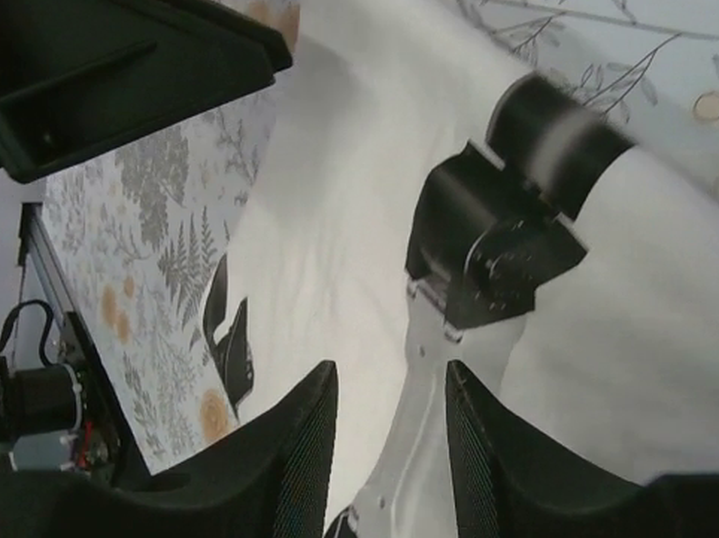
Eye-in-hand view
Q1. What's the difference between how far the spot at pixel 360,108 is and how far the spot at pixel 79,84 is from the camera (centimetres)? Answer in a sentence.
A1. With the spot at pixel 79,84 set to zero depth, the spot at pixel 360,108 sits at 4.7 cm.

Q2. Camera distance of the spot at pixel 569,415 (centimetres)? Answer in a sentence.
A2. The camera is separated from the spot at pixel 569,415 by 16.3 cm.

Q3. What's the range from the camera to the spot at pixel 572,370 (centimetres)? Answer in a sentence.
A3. Relative to the camera, the spot at pixel 572,370 sits at a depth of 16.2 cm.

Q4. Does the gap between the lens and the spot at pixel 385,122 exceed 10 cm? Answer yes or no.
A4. Yes

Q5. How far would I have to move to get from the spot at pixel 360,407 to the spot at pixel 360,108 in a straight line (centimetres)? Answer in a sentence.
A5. The direct distance between the spot at pixel 360,407 and the spot at pixel 360,108 works out to 11.6 cm.

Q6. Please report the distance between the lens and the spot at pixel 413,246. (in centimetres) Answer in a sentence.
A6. Measured from the camera, the spot at pixel 413,246 is 20.4 cm away.

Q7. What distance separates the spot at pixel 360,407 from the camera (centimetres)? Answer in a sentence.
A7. The distance from the camera to the spot at pixel 360,407 is 22.2 cm.

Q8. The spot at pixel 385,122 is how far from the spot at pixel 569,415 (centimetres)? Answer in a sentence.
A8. Measured in 3D, the distance from the spot at pixel 569,415 to the spot at pixel 385,122 is 12.4 cm.

